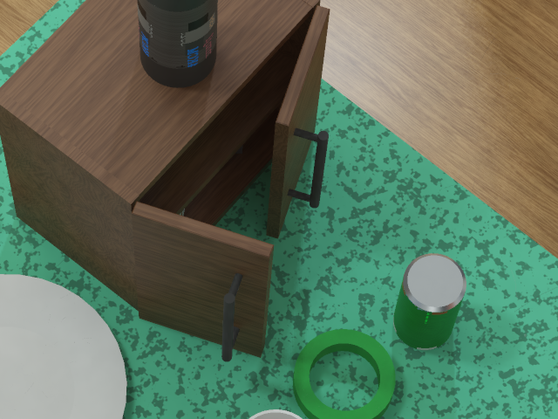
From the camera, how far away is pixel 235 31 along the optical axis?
6.488 feet

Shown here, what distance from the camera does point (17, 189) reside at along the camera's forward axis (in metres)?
2.114

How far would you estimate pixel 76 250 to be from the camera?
7.015 ft

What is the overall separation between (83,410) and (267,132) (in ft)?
1.258

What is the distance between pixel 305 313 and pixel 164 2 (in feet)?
1.603

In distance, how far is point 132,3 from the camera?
1986 mm

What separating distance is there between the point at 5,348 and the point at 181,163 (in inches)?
11.11

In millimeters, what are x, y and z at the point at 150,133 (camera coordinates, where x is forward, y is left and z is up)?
(1927, 125, 74)

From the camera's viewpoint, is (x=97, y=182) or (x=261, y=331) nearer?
(x=97, y=182)

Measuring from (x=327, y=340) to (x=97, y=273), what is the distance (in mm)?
261

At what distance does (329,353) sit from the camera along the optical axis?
214.0cm

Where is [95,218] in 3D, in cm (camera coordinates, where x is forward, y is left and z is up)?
(200.5, 18.6, -0.9)

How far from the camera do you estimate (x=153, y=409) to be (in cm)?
210.8

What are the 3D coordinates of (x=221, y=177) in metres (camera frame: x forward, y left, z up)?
(2.209, 0.065, 0.036)

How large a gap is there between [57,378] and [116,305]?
0.344ft

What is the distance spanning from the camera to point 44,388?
6.918ft

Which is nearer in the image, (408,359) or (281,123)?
(281,123)

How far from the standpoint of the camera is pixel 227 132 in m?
2.082

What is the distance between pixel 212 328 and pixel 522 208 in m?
1.021

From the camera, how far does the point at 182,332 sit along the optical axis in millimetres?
2141
